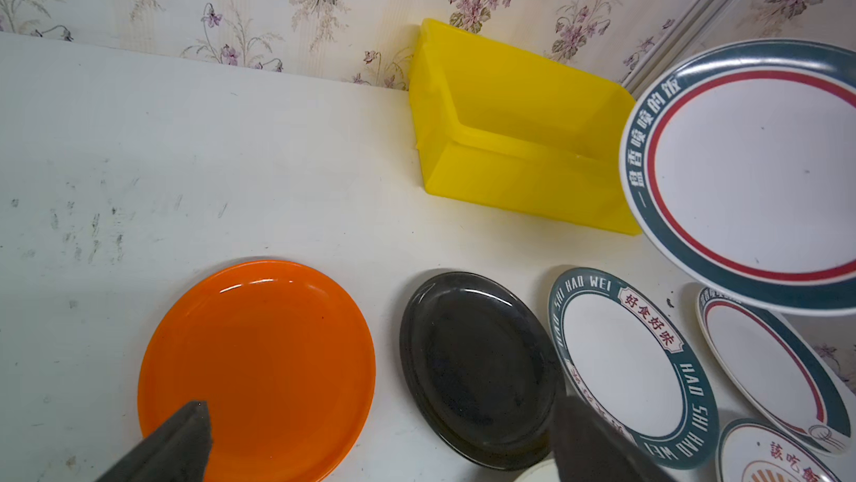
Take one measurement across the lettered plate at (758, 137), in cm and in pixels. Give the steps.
Real size ~ 17.8 cm
Edges: (756, 41), (756, 305)
Size in the image = 305 - 41 = 264 px
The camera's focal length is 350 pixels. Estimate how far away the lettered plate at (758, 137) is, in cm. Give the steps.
Depth = focal length * real size / size in the image = 350 * 17.8 / 264 = 23.6 cm
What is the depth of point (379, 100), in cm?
51.0
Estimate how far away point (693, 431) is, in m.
0.32
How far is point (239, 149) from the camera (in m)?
0.37
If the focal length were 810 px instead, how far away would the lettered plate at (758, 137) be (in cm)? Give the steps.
Depth = focal length * real size / size in the image = 810 * 17.8 / 264 = 54.6 cm
